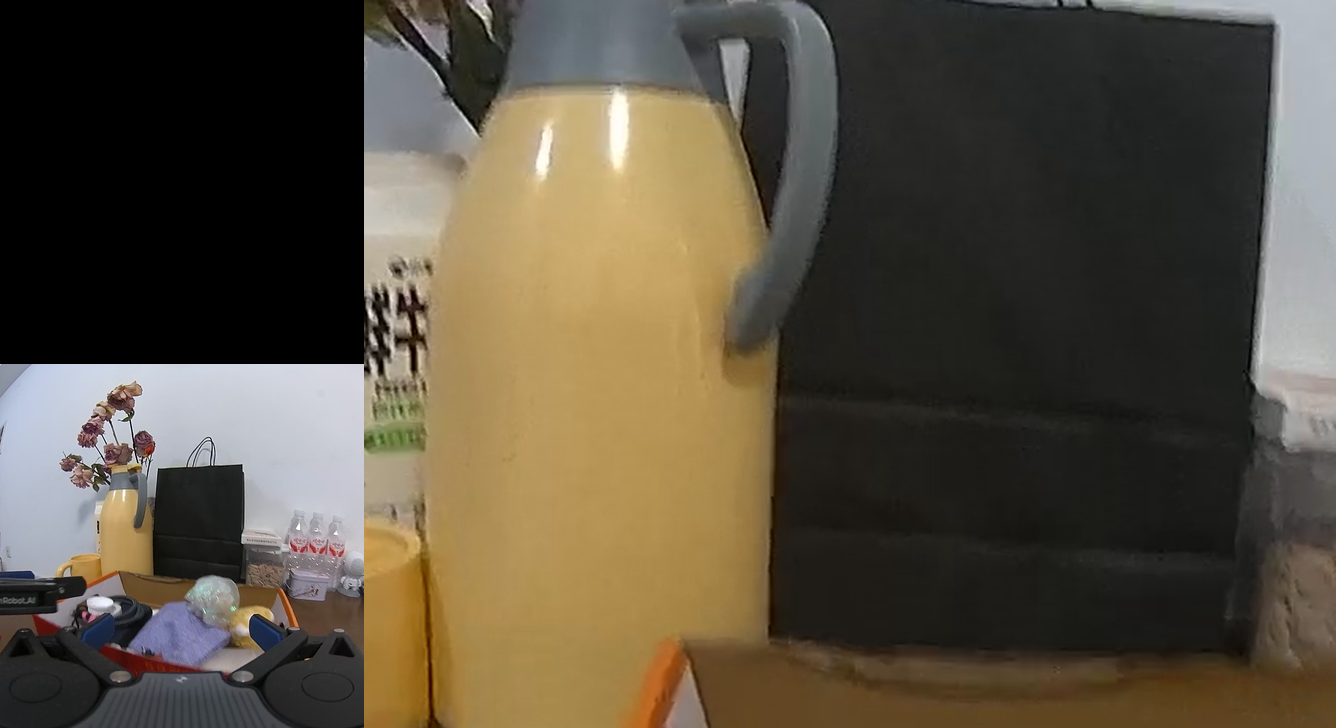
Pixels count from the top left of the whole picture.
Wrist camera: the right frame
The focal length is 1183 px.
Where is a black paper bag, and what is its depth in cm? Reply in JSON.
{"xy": [1026, 314], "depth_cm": 54.5}
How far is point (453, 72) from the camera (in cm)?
50.0
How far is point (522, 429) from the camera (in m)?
0.401
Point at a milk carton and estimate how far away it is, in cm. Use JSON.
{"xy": [378, 363], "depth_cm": 47.4}
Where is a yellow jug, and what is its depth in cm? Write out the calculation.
Pixel: (597, 439)
Edge pixels: (429, 319), (776, 369)
Size in the image = √((776 − 429)² + (369 − 319)²) = 351 px
Physical size ≈ 13.1 cm
Depth = focal length × physical size / size in the image = 1183 × 13.1 / 351 = 44.2 cm
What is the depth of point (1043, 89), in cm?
52.6
